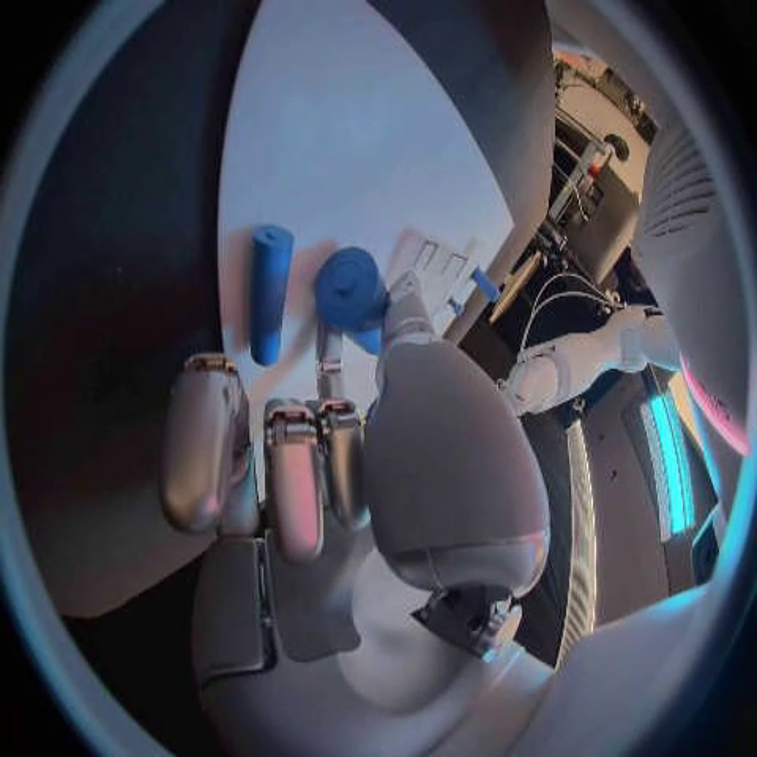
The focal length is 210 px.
<question>How long is the longer blue cylinder seen at column 270, row 292, as best you can tell, in centimeters?</question>
<answer>5.0</answer>
<question>Estimate the camera's range to the longer blue cylinder seen at column 270, row 292. I need it in centimeters.</question>
<answer>7.2</answer>
